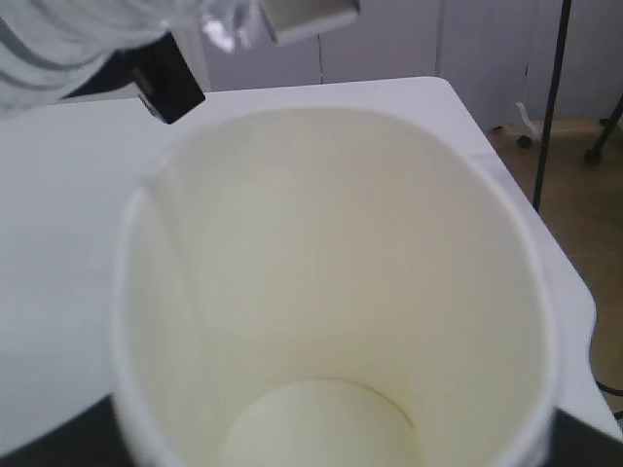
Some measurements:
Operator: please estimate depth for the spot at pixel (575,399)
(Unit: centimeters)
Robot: About 21.4 cm from the camera.
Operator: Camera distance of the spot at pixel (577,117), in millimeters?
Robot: The spot at pixel (577,117) sits about 1828 mm away.
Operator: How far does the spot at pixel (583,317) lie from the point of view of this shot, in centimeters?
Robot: That's 25.1 cm.
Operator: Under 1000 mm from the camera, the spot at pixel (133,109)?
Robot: Yes
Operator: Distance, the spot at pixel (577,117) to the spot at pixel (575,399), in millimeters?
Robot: 1899 mm
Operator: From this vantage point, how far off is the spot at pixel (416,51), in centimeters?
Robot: 158.8 cm, roughly.
